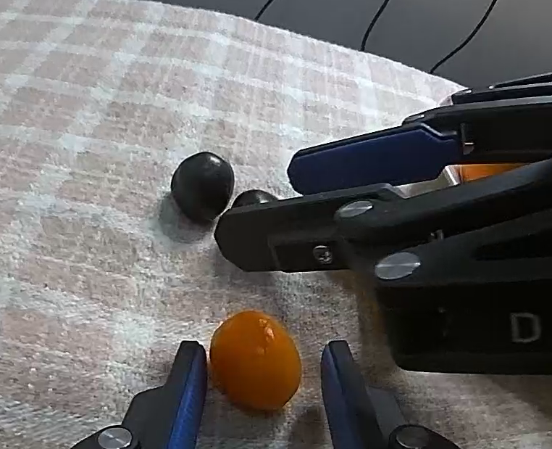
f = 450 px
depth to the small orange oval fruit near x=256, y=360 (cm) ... 11.3
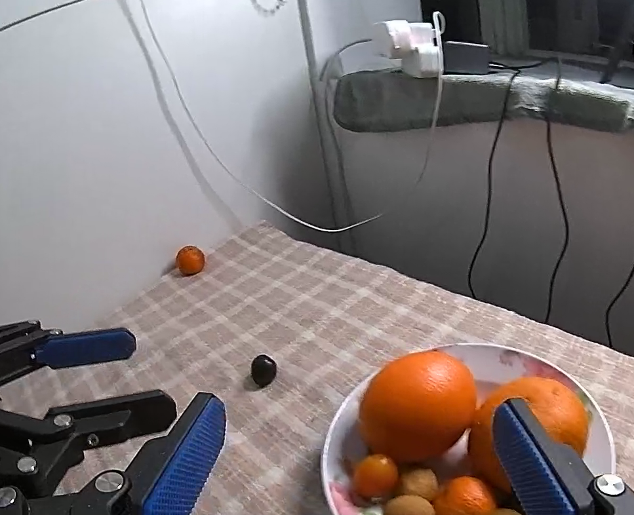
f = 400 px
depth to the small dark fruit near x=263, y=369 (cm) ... 32.4
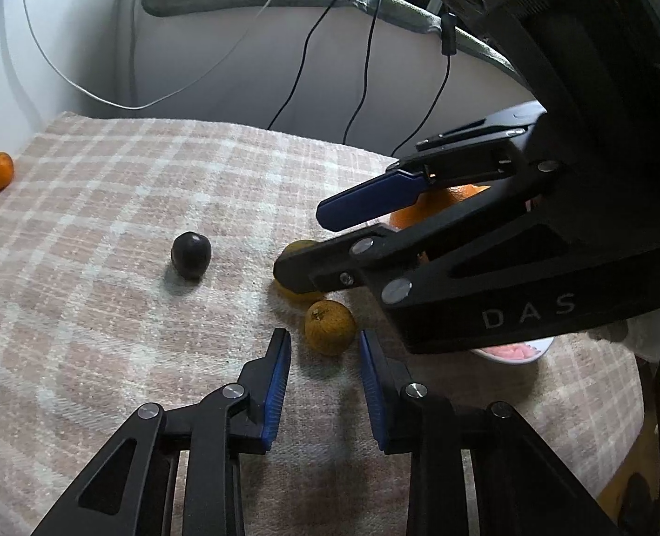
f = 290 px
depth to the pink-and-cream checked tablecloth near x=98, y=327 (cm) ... 10.7
